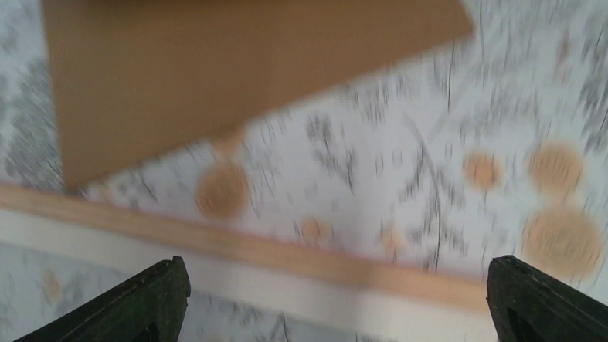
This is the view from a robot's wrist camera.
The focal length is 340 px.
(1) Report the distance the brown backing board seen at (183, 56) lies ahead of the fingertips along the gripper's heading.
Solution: 17.8 cm
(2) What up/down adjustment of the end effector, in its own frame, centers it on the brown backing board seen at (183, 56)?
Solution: up: 3.4 cm
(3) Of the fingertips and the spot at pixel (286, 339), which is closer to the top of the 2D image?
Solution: the fingertips
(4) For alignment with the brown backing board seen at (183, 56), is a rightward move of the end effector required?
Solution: nope
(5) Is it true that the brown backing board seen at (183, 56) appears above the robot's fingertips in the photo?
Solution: yep
